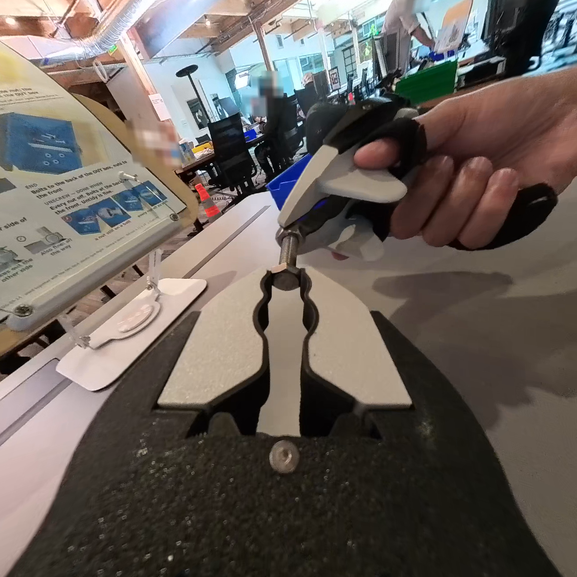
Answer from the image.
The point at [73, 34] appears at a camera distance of three hundred ninety-seven centimetres.
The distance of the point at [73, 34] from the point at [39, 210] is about six hundred thirty-nine centimetres.
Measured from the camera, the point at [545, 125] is fifteen centimetres away.
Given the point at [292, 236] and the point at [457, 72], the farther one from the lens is the point at [457, 72].
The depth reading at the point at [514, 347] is nineteen centimetres.
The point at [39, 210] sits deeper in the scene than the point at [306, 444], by twenty-two centimetres.
